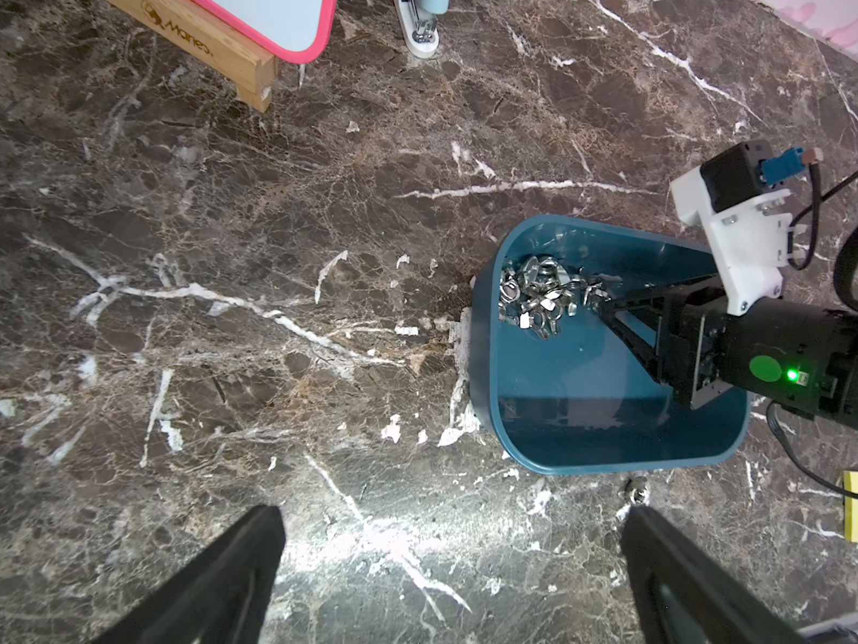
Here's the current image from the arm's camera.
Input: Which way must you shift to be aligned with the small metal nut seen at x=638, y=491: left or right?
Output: Right
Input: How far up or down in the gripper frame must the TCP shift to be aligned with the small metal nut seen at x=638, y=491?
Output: Down by 19.4 cm
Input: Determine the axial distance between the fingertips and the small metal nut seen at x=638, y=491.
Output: Roughly 16.8 cm
